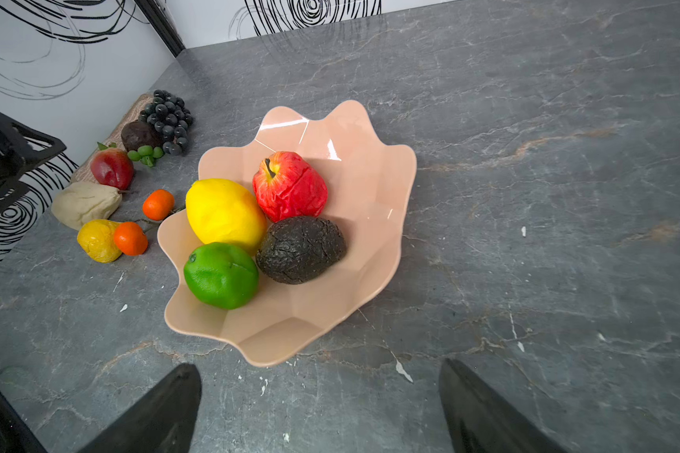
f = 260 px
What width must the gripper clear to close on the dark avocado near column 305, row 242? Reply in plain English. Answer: The dark avocado near column 305, row 242 is approximately 73 millimetres in width.
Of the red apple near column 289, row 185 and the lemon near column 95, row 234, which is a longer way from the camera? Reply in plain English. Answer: For the red apple near column 289, row 185 versus the lemon near column 95, row 234, the deeper object is the lemon.
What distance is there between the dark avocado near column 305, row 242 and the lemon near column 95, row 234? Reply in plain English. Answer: As the crow flies, the dark avocado near column 305, row 242 to the lemon near column 95, row 234 is 308 millimetres.
